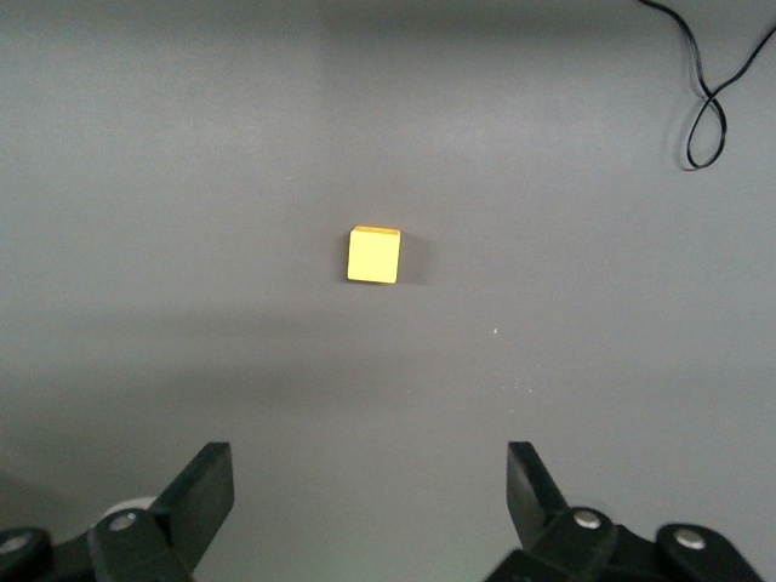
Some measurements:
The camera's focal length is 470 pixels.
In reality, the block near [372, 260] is 4.9 centimetres wide.
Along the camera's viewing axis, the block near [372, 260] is 47.4 centimetres out.
